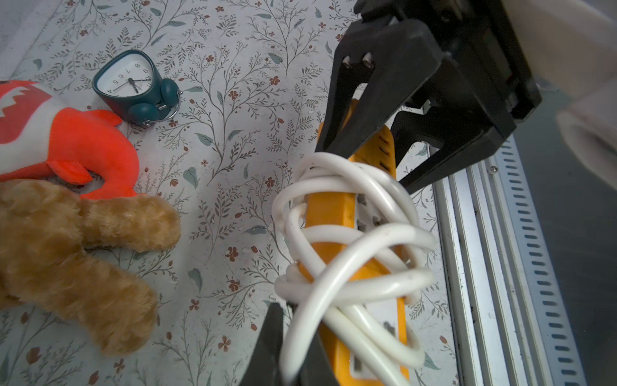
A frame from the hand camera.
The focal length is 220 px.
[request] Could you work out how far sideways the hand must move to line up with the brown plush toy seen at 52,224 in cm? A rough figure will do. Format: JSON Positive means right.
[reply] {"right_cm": -22}
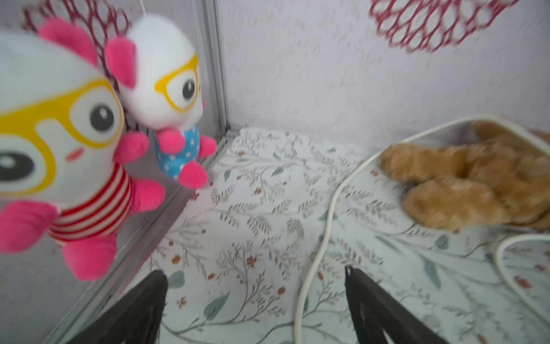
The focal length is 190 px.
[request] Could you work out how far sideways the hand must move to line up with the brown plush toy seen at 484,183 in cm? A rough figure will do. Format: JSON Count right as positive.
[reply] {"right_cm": 30}
